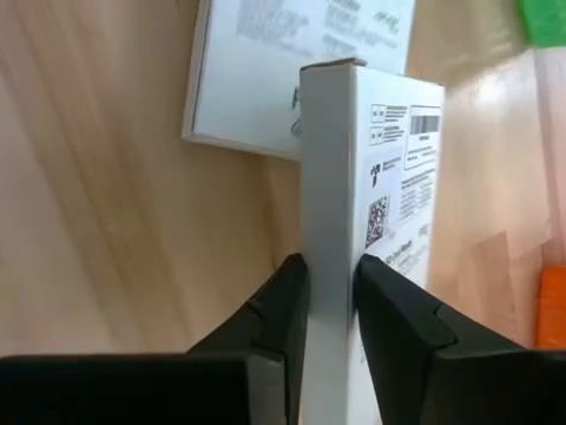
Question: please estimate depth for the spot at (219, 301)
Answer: Roughly 5.6 in from the viewpoint.

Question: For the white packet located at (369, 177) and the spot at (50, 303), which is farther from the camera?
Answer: The spot at (50, 303).

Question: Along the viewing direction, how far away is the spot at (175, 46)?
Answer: 5.0 in from the camera.

